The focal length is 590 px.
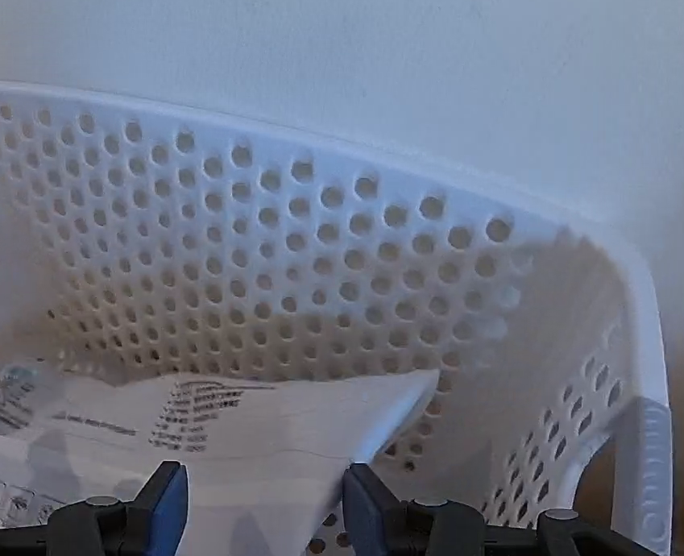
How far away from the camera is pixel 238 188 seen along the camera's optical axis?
21.6 centimetres

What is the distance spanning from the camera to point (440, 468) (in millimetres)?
265

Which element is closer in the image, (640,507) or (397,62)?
(640,507)

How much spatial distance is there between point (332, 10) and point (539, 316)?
119 mm

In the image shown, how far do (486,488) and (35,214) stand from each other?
9.23 inches

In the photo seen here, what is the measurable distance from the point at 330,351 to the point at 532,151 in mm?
120

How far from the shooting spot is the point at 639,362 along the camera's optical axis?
14.2 cm

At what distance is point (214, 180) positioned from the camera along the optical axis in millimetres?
217

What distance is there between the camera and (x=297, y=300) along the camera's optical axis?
24.0 centimetres

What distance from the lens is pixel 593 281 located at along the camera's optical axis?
6.98 inches

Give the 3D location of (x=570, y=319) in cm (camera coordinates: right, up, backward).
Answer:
(7.5, -1.2, -18.8)

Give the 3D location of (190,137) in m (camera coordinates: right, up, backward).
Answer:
(-0.053, 0.051, -0.209)

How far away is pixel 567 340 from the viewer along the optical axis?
0.621 feet

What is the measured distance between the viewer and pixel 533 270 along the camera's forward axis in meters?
0.19

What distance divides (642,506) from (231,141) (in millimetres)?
168

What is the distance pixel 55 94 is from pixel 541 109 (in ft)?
0.59

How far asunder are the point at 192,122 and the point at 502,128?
10.5 centimetres

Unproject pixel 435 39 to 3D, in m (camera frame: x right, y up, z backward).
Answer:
(0.028, 0.069, -0.164)

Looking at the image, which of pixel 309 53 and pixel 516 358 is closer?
pixel 309 53

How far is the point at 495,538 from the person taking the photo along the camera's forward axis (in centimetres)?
9.0

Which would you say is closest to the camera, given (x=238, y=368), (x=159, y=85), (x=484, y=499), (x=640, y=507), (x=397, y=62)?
(x=640, y=507)

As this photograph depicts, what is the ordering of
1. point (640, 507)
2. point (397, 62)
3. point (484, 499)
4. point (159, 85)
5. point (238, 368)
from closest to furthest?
point (640, 507)
point (397, 62)
point (159, 85)
point (484, 499)
point (238, 368)

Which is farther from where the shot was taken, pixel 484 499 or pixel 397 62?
pixel 484 499
